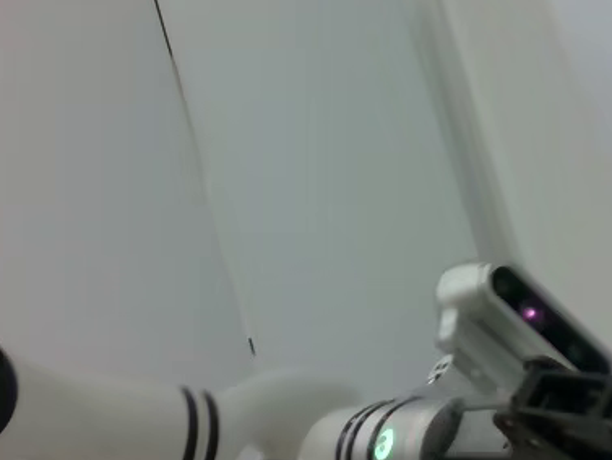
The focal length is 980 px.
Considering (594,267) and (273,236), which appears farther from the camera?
(273,236)

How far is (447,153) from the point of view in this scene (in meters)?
1.418

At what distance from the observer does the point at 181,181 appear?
1.496 metres

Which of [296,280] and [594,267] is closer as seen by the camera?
[594,267]

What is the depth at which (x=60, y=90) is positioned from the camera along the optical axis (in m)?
1.537

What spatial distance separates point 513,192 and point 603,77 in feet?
1.110

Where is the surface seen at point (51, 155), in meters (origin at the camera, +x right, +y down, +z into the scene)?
(-0.382, -0.113, 1.523)

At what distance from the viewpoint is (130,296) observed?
4.866 feet

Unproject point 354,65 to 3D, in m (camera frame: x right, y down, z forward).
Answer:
(0.073, -0.245, 1.463)

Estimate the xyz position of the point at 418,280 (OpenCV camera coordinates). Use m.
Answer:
(0.161, 0.073, 1.406)

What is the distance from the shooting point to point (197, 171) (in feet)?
4.906

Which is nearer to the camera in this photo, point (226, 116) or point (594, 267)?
point (594, 267)

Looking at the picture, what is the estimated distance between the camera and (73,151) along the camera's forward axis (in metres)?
1.521

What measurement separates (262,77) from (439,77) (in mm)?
267

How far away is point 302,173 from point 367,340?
0.873ft

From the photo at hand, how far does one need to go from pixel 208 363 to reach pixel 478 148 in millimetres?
502

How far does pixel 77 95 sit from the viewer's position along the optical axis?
1534 mm

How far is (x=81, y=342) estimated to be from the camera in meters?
1.480

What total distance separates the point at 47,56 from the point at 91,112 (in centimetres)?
11.4

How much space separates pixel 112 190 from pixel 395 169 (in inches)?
16.83

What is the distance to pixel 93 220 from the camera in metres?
1.503
